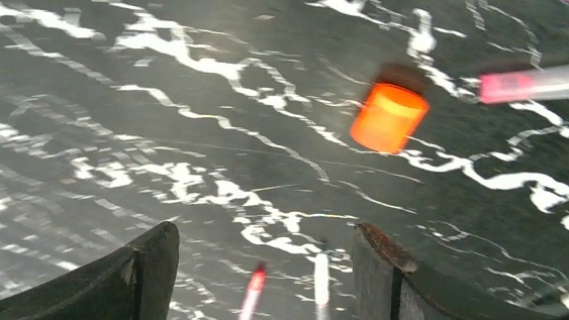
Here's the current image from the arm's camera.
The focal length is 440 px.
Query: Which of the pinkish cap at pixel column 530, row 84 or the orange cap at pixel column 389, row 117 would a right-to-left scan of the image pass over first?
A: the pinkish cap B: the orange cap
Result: A: the pinkish cap
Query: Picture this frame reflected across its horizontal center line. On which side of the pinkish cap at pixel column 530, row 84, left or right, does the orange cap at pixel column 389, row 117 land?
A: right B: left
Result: B: left
